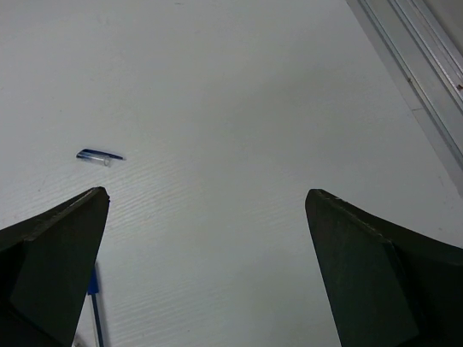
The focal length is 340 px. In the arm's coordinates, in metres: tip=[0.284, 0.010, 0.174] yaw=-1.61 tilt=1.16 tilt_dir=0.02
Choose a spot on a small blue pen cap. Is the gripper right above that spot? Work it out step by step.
Small blue pen cap: pixel (101, 156)
Going straight down, the gripper lands at: (231, 227)
Offset right in the picture ~ -0.136 m
Offset up in the picture ~ 0.074 m
Picture right, in the arm's axes = (cos(yaw), sin(yaw)) = (cos(-1.61), sin(-1.61)) = (-0.039, -0.999)
Picture up, in the arm's axes = (-sin(yaw), cos(yaw)) = (0.999, -0.039)
Move = offset right * picture right + offset up * picture up = -0.136 * (-0.039, -0.999) + 0.074 * (0.999, -0.039) = (0.079, 0.133) m
New position = tip + move = (0.284, 0.010) + (0.079, 0.133) = (0.363, 0.143) m
Length of the move = sqrt(0.079**2 + 0.133**2) = 0.155 m
Lined up (within 0.02 m)? 0.155 >= 0.02, so no
